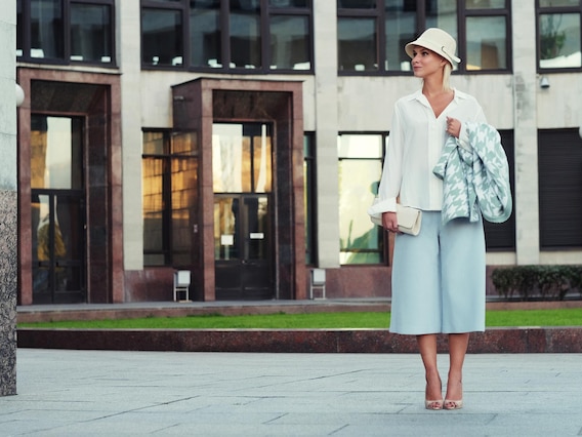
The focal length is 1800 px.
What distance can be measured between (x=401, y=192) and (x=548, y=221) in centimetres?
3774

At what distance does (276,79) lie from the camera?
153 feet

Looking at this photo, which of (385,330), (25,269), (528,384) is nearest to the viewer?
(528,384)

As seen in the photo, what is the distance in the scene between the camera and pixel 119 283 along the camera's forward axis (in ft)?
145

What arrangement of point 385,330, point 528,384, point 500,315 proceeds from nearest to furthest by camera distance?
point 528,384 → point 385,330 → point 500,315

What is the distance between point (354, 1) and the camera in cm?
4795

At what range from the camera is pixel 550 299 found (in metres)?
40.1

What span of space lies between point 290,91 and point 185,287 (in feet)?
18.1

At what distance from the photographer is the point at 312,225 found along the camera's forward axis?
4774 cm

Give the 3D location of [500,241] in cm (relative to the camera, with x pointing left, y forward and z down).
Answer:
(-561, 4829, 62)

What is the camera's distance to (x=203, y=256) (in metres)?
44.0

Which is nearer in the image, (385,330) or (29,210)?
(385,330)

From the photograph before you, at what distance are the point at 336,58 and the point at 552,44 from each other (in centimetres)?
591

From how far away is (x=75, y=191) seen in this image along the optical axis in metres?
45.0

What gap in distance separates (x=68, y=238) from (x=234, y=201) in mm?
4447

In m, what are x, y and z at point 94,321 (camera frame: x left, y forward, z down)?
(3.41, 31.38, 1.79)

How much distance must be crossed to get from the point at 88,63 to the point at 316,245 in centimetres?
787

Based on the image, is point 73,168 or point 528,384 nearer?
point 528,384

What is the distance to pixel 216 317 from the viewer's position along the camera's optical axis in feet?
104

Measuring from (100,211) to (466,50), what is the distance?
434 inches

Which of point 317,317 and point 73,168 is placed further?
point 73,168

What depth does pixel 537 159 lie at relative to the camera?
1898 inches

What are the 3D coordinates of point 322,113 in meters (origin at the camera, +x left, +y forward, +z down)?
(-0.82, 47.46, -2.76)
